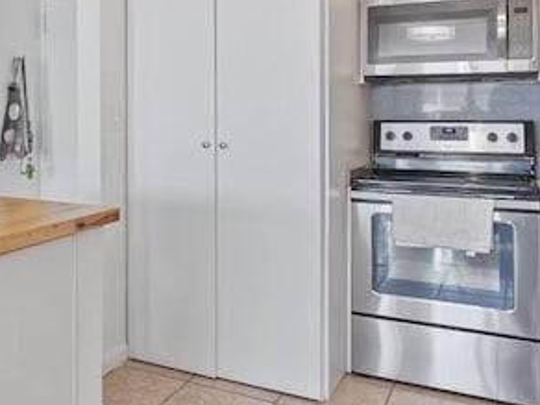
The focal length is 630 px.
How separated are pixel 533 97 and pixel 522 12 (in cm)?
54

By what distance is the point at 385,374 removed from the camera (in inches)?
123

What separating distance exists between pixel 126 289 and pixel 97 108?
3.02ft

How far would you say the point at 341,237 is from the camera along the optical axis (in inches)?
119

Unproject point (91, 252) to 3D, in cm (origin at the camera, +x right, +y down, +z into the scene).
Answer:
(-50, 14, 173)

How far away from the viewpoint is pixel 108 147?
9.60 ft

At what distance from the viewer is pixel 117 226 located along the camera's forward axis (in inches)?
121

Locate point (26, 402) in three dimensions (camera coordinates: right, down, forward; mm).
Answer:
(-584, 479, 1496)

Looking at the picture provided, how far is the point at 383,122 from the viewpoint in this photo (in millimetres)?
3507

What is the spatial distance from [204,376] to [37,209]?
1.57 meters

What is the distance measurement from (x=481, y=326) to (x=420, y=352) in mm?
283

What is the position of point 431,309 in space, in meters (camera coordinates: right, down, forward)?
(0.68, 0.46, 3.01)

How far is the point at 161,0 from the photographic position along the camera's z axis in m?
2.91

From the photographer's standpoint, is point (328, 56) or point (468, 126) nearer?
point (328, 56)

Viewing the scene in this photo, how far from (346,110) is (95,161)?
1200 mm

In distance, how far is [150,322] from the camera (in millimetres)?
3122

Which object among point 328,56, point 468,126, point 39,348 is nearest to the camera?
point 39,348

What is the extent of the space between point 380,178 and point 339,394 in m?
1.01

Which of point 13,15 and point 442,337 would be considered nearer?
point 442,337

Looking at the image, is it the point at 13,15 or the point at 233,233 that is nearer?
the point at 233,233

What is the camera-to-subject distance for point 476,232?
2.86 m

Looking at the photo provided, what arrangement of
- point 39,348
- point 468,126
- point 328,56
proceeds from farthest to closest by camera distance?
point 468,126 → point 328,56 → point 39,348

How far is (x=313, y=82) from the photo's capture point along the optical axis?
271 centimetres
